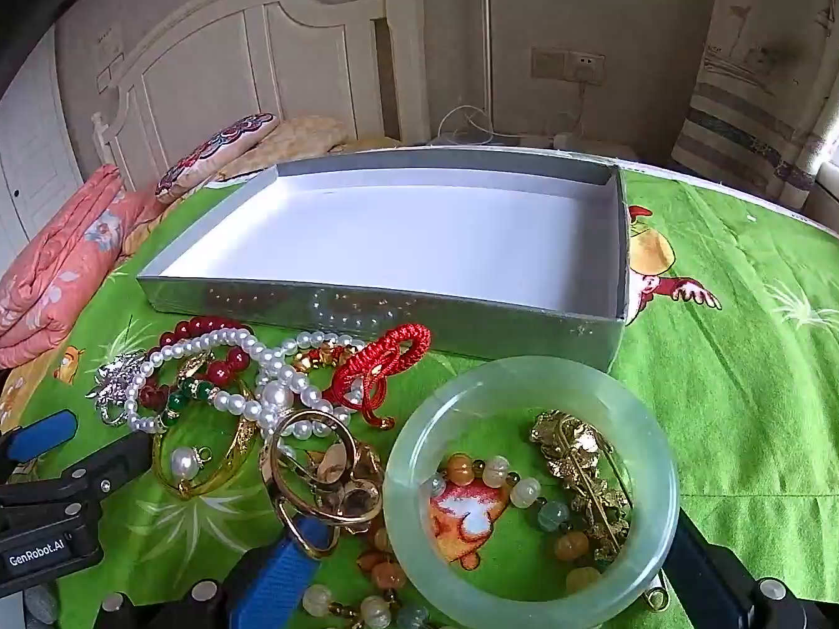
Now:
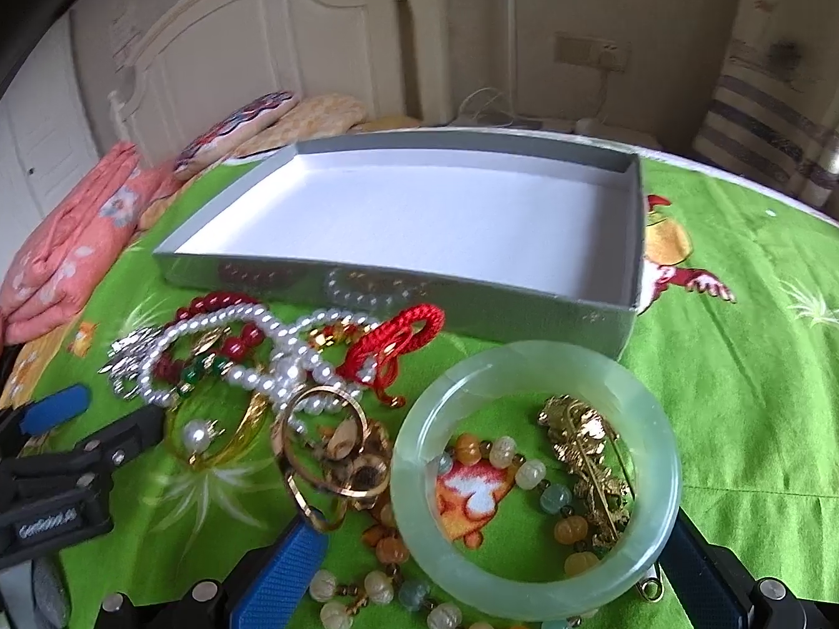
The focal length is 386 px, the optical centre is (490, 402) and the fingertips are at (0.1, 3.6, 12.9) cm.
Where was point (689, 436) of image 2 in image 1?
[682, 444]
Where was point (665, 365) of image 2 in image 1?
[654, 374]
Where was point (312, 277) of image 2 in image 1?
[296, 299]
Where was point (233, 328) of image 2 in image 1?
[217, 353]
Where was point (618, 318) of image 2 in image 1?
[605, 330]
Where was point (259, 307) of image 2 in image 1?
[243, 331]
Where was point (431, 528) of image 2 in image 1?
[427, 551]
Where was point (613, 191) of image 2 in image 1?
[595, 204]
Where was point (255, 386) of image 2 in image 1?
[242, 411]
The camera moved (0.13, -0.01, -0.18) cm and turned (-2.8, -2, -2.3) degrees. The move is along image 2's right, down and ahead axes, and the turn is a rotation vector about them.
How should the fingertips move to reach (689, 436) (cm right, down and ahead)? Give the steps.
In image 1: (682, 444)
Lens distortion: too large to triangulate
Estimated depth ~ 12.8 cm
Right of the camera ~ 7.3 cm
Down from the camera ~ 1.2 cm
Offset = (right, down, depth) - fingertips = (7.3, 1.2, 12.8) - (0.1, 3.6, 12.9) = (7.2, -2.4, -0.1) cm
Would the fingertips close on that exact spot? no
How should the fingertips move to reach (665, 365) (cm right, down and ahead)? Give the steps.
In image 1: (654, 374)
Lens distortion: small
With the camera's turn undone = (654, 374) rotated by (2.8, 2, 2.3) degrees = (672, 361)
Shift in x = 672 - 665 = 7 px, too small to triangulate
Estimated depth ~ 14.7 cm
Right of the camera ~ 7.2 cm
Down from the camera ~ -1.5 cm
Offset = (right, down, depth) - fingertips = (7.2, -1.5, 14.7) - (0.1, 3.6, 12.9) = (7.1, -5.1, 1.8) cm
Would the fingertips close on that exact spot? no
